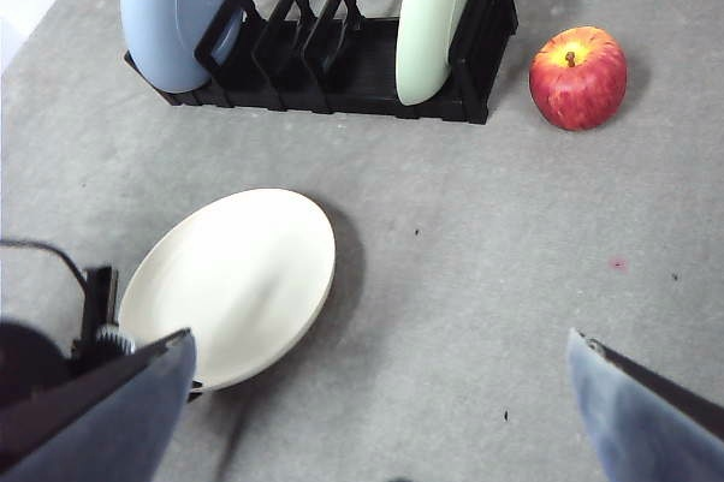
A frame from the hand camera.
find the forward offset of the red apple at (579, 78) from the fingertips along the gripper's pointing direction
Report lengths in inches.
11.8 in.

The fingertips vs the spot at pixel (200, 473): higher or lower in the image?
Higher.

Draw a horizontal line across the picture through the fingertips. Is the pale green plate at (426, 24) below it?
No.

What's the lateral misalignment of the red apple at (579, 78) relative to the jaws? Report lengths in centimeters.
Right 13.6 cm.

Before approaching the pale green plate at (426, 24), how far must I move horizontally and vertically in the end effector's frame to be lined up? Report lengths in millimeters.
Right 23 mm / up 75 mm.

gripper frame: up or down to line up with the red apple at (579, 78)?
Up.

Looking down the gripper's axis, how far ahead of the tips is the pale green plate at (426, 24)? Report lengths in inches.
11.3 in.

